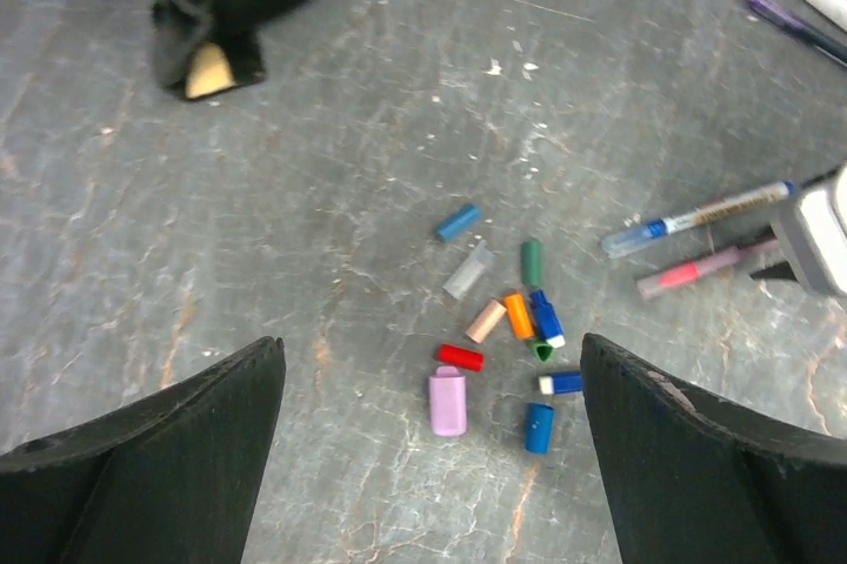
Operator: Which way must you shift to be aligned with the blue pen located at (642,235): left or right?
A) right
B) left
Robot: A
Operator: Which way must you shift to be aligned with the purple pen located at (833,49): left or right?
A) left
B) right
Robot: B
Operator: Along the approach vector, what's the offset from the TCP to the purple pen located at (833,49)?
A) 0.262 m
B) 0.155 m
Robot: A
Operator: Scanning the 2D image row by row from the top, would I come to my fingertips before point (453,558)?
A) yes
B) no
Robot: A
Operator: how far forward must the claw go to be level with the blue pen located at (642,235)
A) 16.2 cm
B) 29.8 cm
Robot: A
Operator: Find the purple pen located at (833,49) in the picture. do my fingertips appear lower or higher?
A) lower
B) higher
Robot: A
